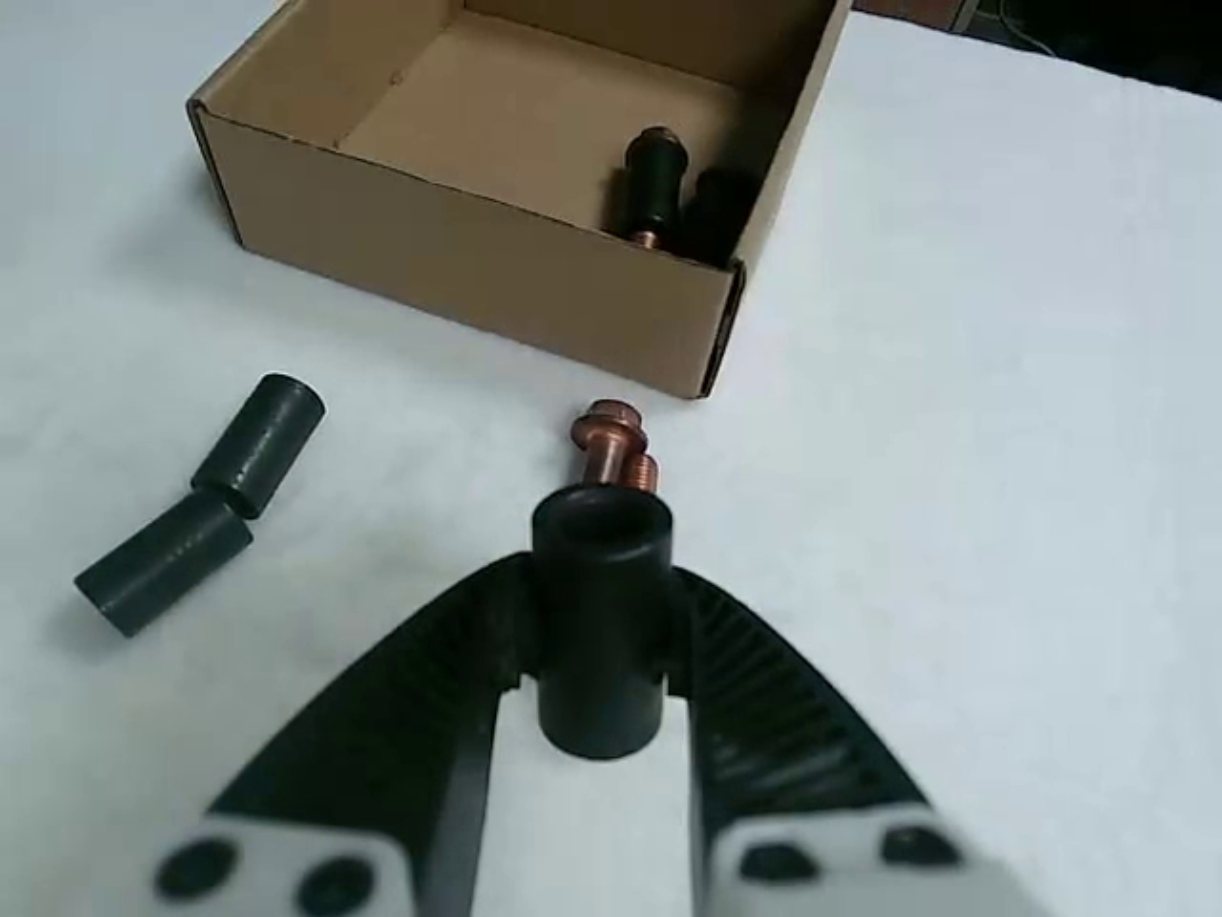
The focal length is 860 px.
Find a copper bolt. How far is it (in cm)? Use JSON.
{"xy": [608, 430], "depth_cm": 22.9}
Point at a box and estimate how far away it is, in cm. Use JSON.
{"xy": [413, 151], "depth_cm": 29.6}
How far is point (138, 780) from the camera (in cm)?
18.1
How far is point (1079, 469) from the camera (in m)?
0.254
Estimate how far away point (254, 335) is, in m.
0.249
